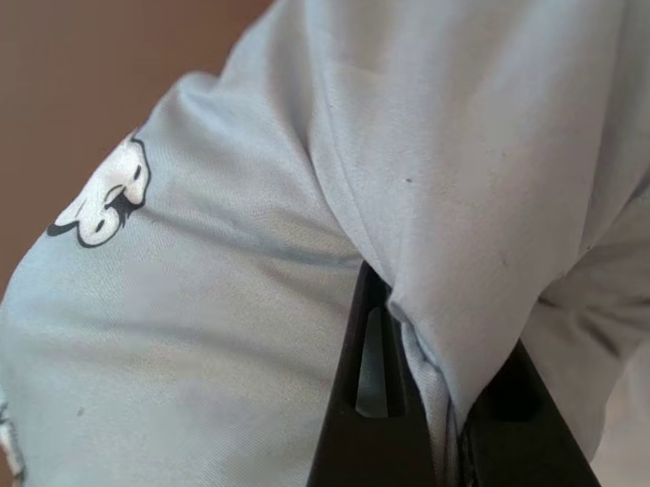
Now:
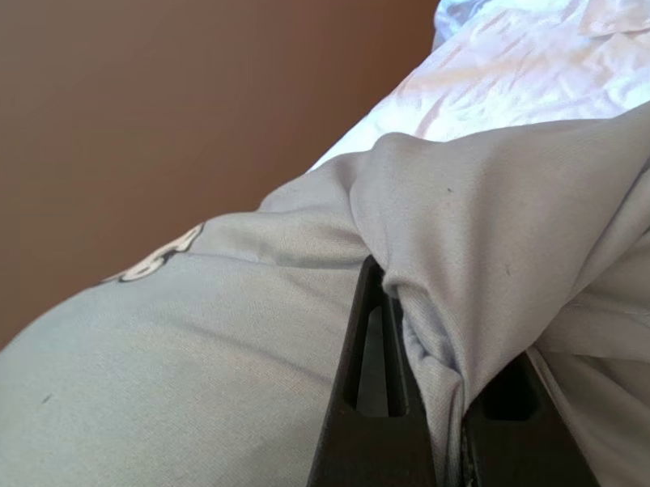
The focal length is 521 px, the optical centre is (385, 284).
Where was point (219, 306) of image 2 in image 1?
moved
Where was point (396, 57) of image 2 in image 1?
out of view
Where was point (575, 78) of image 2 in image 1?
out of view
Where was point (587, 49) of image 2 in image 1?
out of view
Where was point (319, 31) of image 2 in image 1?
out of view
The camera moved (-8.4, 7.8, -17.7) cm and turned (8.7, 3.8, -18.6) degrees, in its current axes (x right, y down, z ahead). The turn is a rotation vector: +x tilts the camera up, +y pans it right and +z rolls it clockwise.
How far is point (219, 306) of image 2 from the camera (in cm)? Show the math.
Match in image 1: it moved, so can't triangulate
Depth by eye: about 14.2 cm
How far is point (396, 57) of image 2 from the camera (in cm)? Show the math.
Match in image 1: out of view, so can't triangulate
Depth by eye: about 201.0 cm
